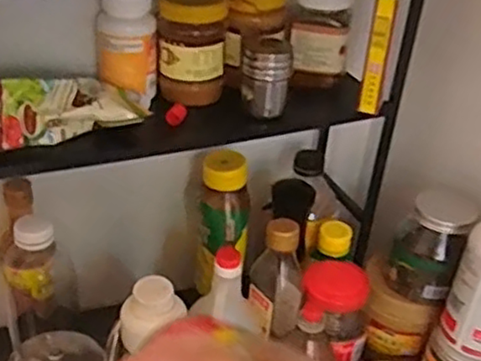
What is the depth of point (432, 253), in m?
0.757
